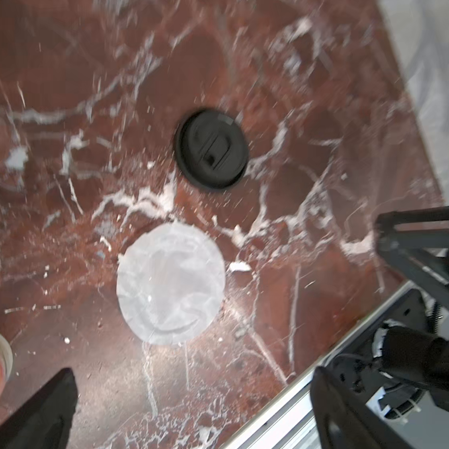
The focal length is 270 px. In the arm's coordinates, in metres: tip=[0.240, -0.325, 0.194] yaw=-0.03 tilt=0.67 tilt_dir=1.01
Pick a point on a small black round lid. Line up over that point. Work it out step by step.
Small black round lid: pixel (210, 141)
Spot straight below the gripper: (123, 302)
Error right in the picture ≈ 0.085 m
Error up in the picture ≈ 0.156 m
Picture right, in the arm's axes = (cos(yaw), sin(yaw)) = (cos(-0.03), sin(-0.03)) = (1.000, -0.030)
Picture up, in the arm's axes = (-sin(yaw), cos(yaw)) = (0.030, 1.000)
Move = error right · picture right + error up · picture up = 0.085 · (1.000, -0.030) + 0.156 · (0.030, 1.000) = (0.090, 0.153) m
New position = tip + move = (0.240, -0.325) + (0.090, 0.153) = (0.330, -0.172) m
Distance to move = √(0.090² + 0.153²) = 0.178 m
Already lined up (within 0.02 m)? 0.178 ≥ 0.02, so no
